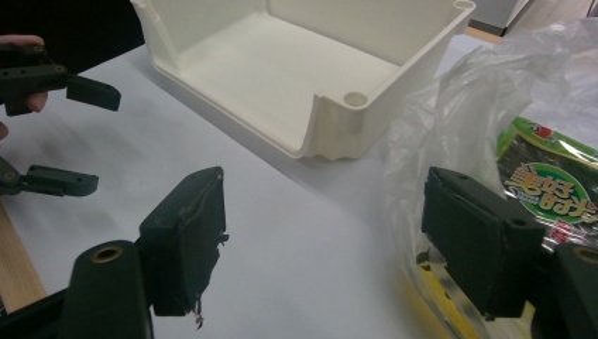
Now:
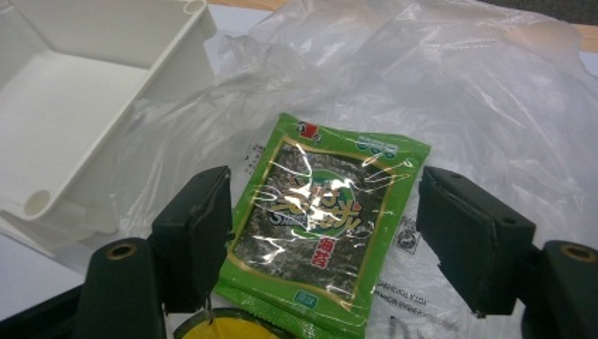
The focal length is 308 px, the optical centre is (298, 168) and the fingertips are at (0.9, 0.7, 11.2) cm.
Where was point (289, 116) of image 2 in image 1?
[524, 118]
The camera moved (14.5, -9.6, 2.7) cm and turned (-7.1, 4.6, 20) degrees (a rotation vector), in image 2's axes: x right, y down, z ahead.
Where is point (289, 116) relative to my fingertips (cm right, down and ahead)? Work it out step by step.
Match in image 1: (524, 118)
Lens distortion: small
Corrected for the turn = (524, 118) rotated by (7.1, -4.6, -20) degrees = (461, 12)
Disparity in x = 461 - 289 = 172 px
Pixels from centre = 461 - 298 = 163 px
Depth = (focal length · move right - pixels from centre · move ahead) / disparity = (308 · 14.5 - 163 · 2.7) / 172 = (4466 - 440.1) / 172 = 4025.9 / 172 = 23.4 cm
Right of the camera = (x - centre x) · depth / focal length = (289 - 298) · 23.4 / 308 = -0.7 cm
Down from the camera = (y - centre y) · depth / focal length = (116 - 168) · 23.4 / 308 = -4.0 cm
From the fingertips = (right, down, depth) - fingertips = (-0.7, -4.0, 23.4) - (0.9, 0.7, 11.2) = (-1.6, -4.7, 12.2) cm
Would the fingertips close on that exact spot? no
